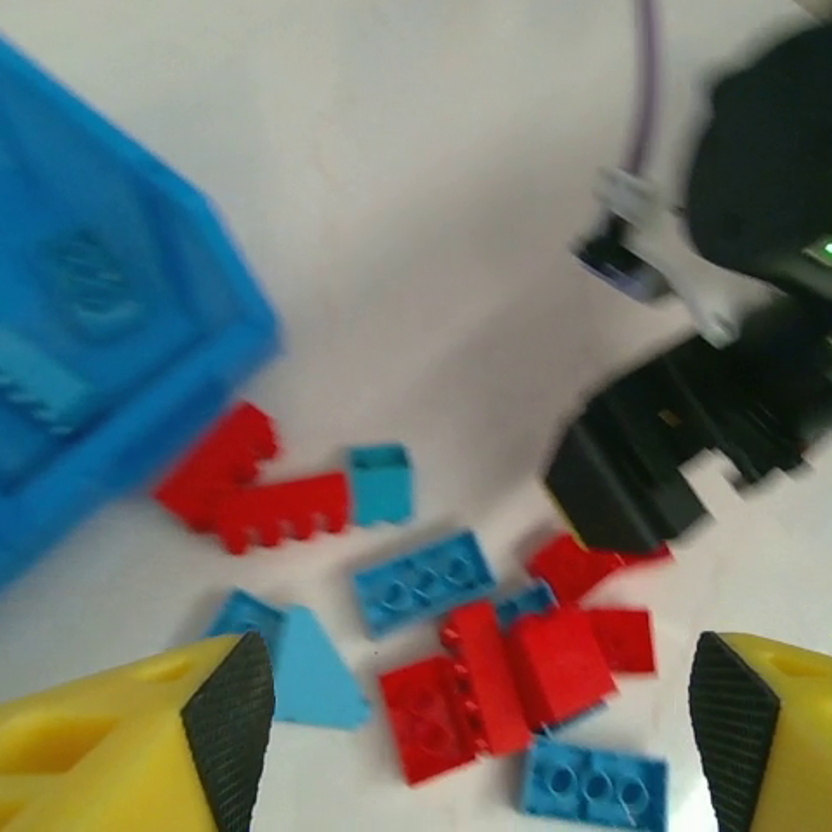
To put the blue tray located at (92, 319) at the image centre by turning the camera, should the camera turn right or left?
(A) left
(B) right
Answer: (A) left
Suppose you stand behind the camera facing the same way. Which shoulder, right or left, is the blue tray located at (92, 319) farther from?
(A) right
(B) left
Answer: (A) right
